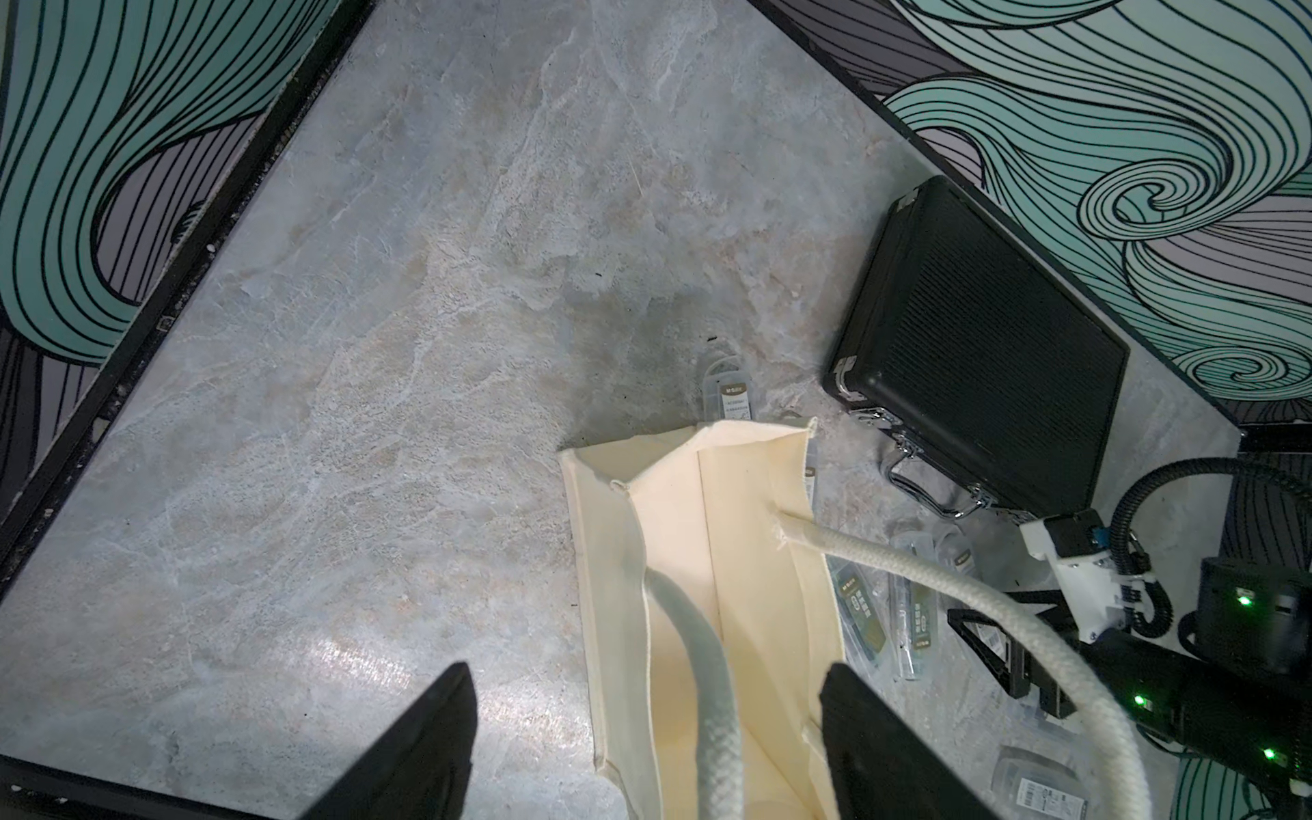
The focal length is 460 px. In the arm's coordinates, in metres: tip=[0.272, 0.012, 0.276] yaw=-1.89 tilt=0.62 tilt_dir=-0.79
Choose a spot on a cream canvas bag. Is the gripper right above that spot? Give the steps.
Cream canvas bag: pixel (711, 567)
Spot straight below the gripper: (539, 515)
Offset right in the picture ≈ 0.139 m
Offset up in the picture ≈ -0.044 m
Picture right, in the arm's axes = (cos(yaw), sin(yaw)) = (cos(-1.89), sin(-1.89)) = (-0.314, -0.949)
Picture up, in the arm's axes = (-sin(yaw), cos(yaw)) = (0.949, -0.314)
Move = offset right × picture right + offset up × picture up = 0.139 × (-0.314, -0.949) + (-0.044) × (0.949, -0.314) = (-0.085, -0.118) m
Target = tip + move = (0.272, 0.012) + (-0.085, -0.118) = (0.187, -0.106) m
Length of the move = √((-0.085)² + (-0.118)²) = 0.145 m
Lined up (within 0.02 m)? 0.145 ≥ 0.02, so no
